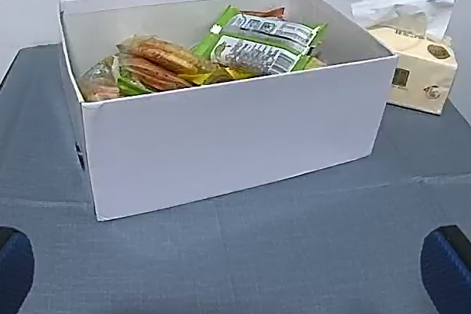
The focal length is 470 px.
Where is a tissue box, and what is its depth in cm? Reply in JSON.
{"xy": [424, 72], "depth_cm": 52.7}
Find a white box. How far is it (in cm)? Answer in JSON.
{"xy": [169, 148], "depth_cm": 36.0}
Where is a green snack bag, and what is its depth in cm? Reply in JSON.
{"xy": [263, 44], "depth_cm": 46.9}
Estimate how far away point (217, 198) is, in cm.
41.0
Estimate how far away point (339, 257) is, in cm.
36.2
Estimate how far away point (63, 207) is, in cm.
38.3
